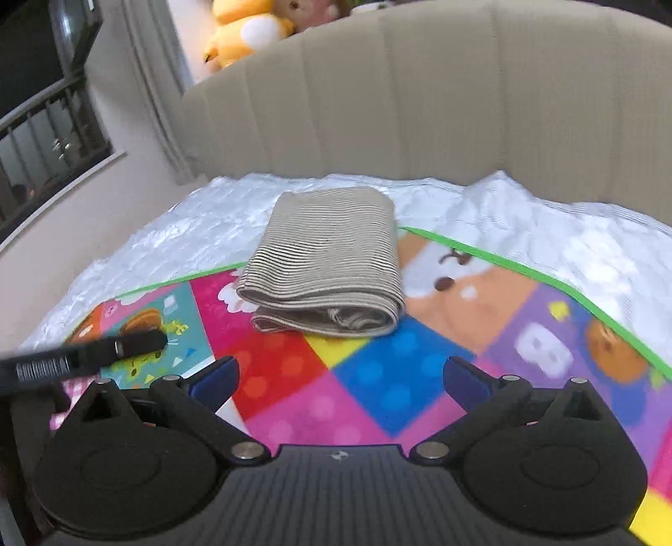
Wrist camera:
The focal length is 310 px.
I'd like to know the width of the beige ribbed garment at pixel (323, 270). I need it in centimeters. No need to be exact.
I'd put it at 15 cm.

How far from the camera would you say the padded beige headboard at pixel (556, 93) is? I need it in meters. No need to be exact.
It's roughly 0.30 m from the lens.

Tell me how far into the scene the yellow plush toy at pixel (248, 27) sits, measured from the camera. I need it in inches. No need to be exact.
Approximately 26 in.

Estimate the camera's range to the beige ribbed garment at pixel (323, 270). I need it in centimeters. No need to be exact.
It's about 29 cm away.

